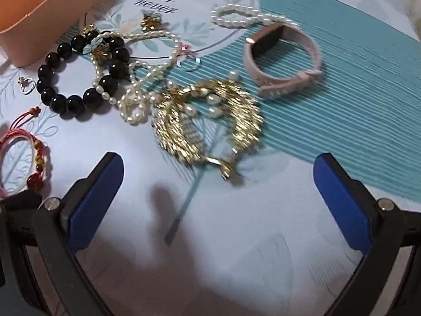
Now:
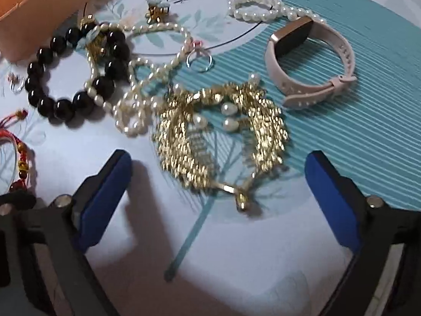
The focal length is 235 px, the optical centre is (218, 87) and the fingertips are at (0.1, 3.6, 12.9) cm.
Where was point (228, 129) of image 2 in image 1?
[213, 116]
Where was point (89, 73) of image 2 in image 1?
[94, 74]
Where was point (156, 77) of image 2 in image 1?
[152, 76]
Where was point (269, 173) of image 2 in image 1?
[248, 150]
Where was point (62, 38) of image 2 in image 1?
[68, 45]
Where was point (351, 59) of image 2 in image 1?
[318, 56]
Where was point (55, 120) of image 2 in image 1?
[67, 115]
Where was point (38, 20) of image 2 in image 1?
[42, 29]
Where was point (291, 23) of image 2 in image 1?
[266, 27]
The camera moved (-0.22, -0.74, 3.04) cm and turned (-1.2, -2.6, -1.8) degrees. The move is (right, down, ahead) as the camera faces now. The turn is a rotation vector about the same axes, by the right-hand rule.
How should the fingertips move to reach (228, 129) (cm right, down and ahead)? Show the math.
Same point in image 1: (213, 116)
Lens distortion: small
With the camera's turn undone = (213, 116) rotated by (1.2, 2.6, 1.8) degrees = (223, 111)
Parallax in y = 111 - 129 = -18 px
Pixels from centre = 111 - 87 = 24 px
Depth = (focal length × move down - pixels from centre × move ahead) / parallax = (235 × (-0.74) - 24 × 3.04) / (-18) = (-173.9 - 72.96) / (-18) = -246.86 / (-18) = 13.7 cm
Right of the camera = (x - centre x) × depth / focal length = (228 - 218) × 13.7 / 235 = 0.6 cm
Down from the camera = (y - centre y) × depth / focal length = (129 - 87) × 13.7 / 235 = 2.4 cm
Offset = (right, down, depth) - fingertips = (0.6, 2.4, 13.7) - (0.1, 3.6, 12.9) = (0.5, -1.2, 0.8) cm
Would the fingertips close on that exact spot? maybe
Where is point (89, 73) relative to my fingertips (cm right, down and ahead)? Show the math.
Same point in image 1: (94, 74)
Lens distortion: large, but it mostly cancels out here
With the camera's turn undone = (94, 74) rotated by (1.2, 2.6, 1.8) degrees = (108, 66)
Parallax in x = 108 - 89 = 19 px
Pixels from centre = 108 - 218 = -110 px
Depth = (focal length × move right - pixels from centre × move ahead) / parallax = (235 × (-0.22) - (-110) × 3.04) / 19 = (-51.7 - (-334.4)) / 19 = 282.7 / 19 = 14.9 cm
Right of the camera ≈ -9.3 cm
Down from the camera ≈ -1.0 cm
Offset = (right, down, depth) - fingertips = (-9.3, -1.0, 14.9) - (0.1, 3.6, 12.9) = (-9.4, -4.6, 2.0) cm
Would the fingertips close on that exact spot? no
